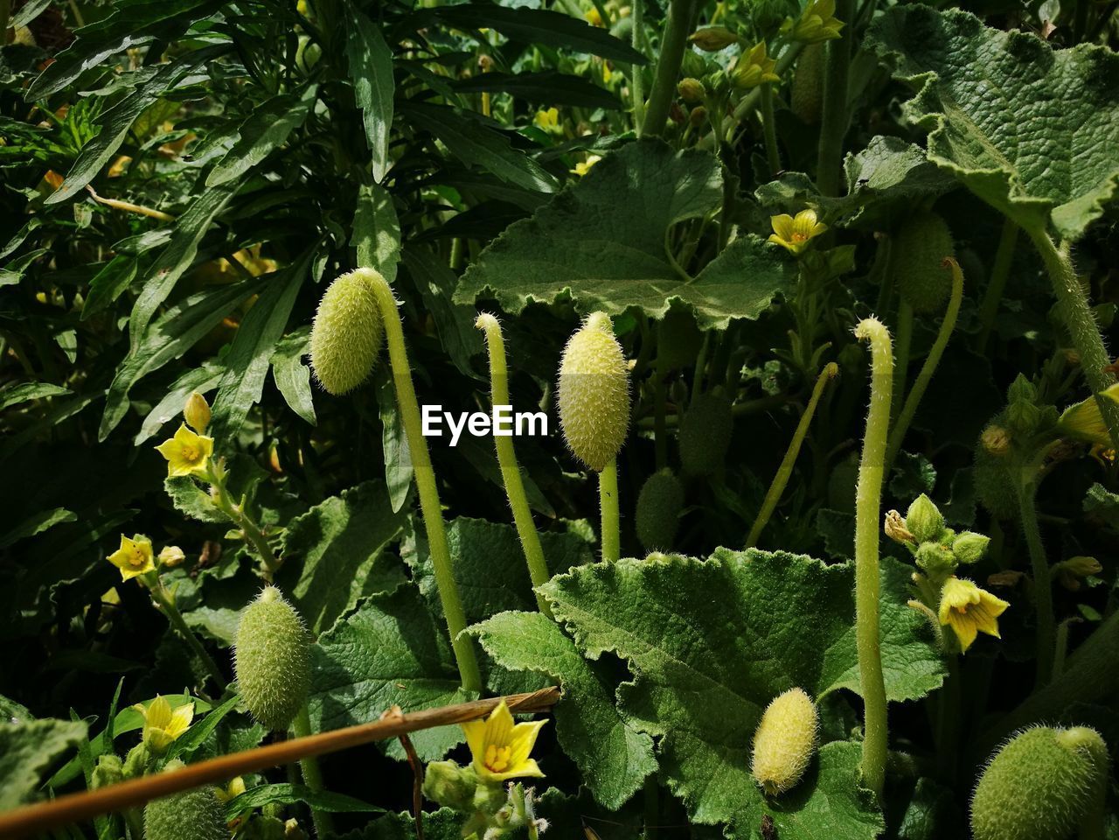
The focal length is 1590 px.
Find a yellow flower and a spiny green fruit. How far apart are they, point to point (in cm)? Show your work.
Yellow flower: at (503, 746), depth ≈ 40.0 cm
Spiny green fruit: at (594, 393), depth ≈ 42.6 cm
Offset in the image plane ≈ 9.2 cm
Depth offset = 42.6 - 40.0 = 2.6 cm
Total distance = sqrt(offset in the image plane^2 + depth offset^2) = sqrt(9.2^2 + 2.6^2) = 9.6 cm
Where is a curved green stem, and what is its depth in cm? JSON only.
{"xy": [872, 553], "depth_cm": 38.7}
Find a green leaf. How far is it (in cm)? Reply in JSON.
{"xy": [629, 244], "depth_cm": 52.2}
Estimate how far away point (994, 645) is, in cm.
46.5
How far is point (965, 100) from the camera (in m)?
0.479
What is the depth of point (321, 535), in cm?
53.0
